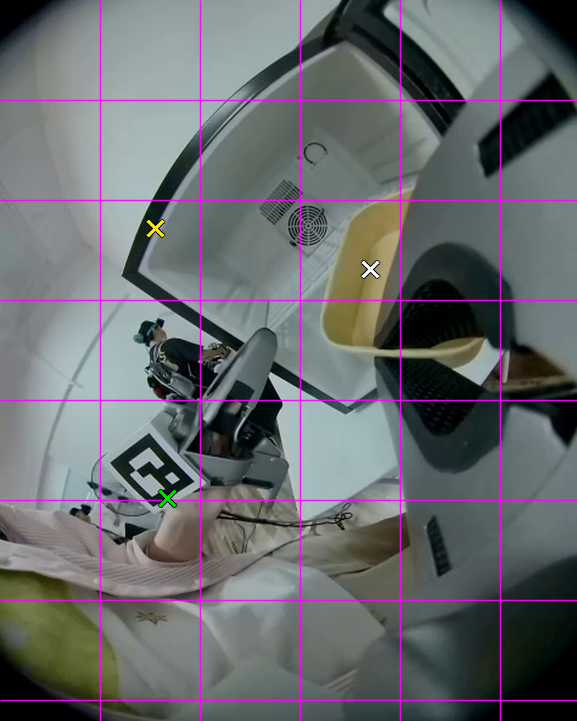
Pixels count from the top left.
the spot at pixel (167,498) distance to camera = 12 centimeters
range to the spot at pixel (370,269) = 16 centimeters
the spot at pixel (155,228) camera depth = 15 centimeters
